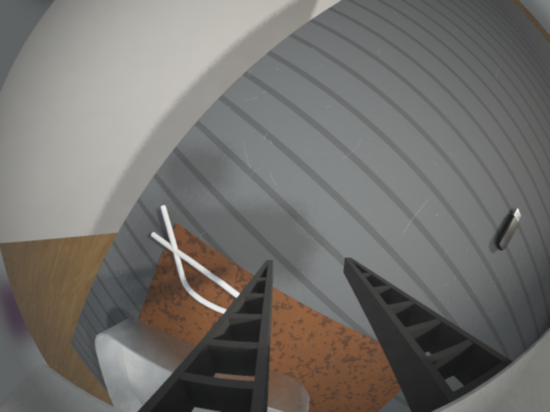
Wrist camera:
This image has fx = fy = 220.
1. How far is the plug @ (508, 230) to the spot at pixel (372, 15)?
a. 17.0 cm
b. 46.8 cm
c. 77.6 cm
d. 28.2 cm
d
2. Range to the plug @ (508, 230)?
a. 7.5 cm
b. 13.3 cm
b
3. If I'm looking through this camera, how far away is the spot at pixel (300, 5)?
a. 47.2 cm
b. 74.4 cm
c. 185.0 cm
d. 117.3 cm
a
4. Along the viewing direction, how far away is the spot at pixel (366, 10)?
a. 16.9 cm
b. 9.2 cm
a
5. The spot at pixel (163, 94) is less than 30 cm from camera, true?
a. No
b. Yes
a
6. From the viewpoint of this shot, is the spot at pixel (496, 211) under 7 cm away?
a. Yes
b. No
b
